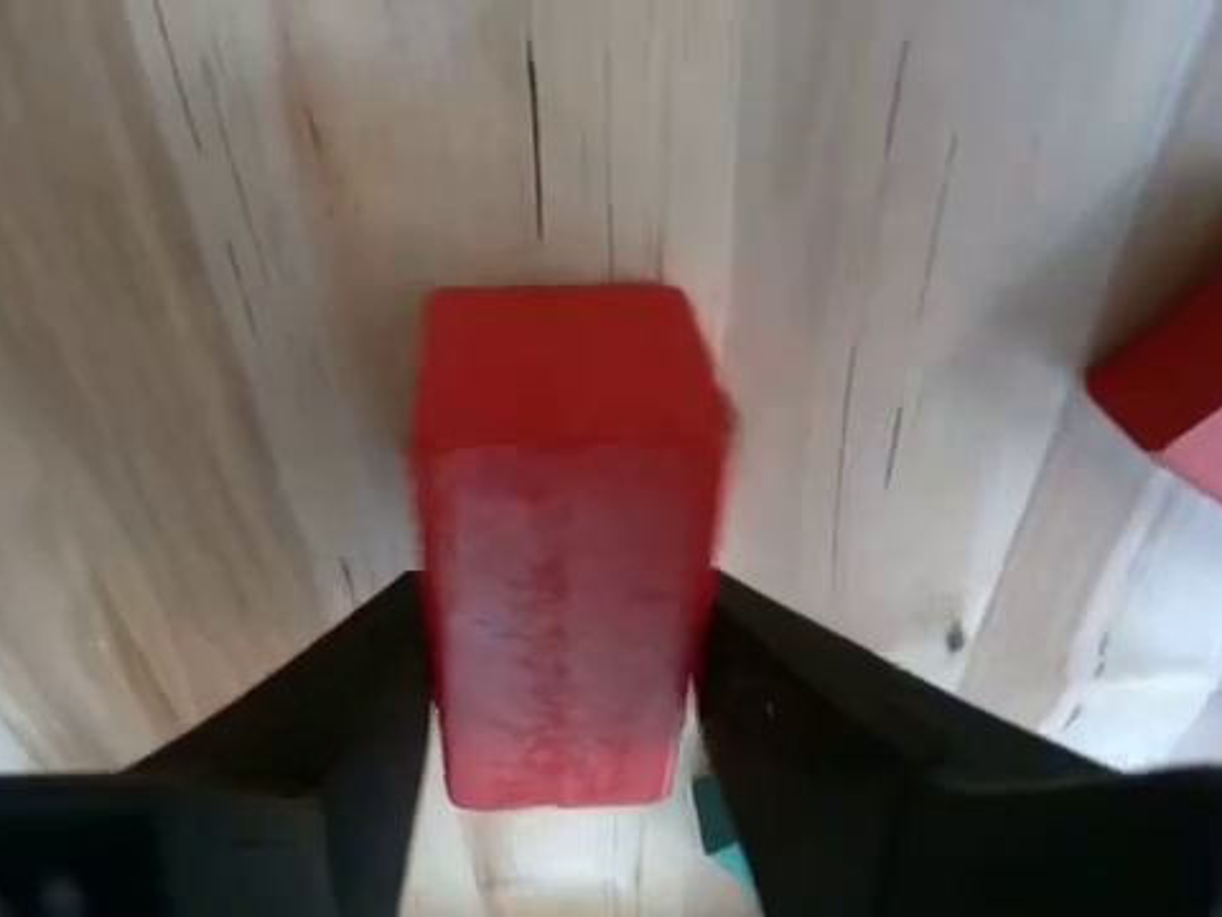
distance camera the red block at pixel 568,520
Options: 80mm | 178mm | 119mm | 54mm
80mm
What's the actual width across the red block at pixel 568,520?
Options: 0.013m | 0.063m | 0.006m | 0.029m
0.029m
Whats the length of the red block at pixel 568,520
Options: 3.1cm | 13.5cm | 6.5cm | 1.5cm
6.5cm
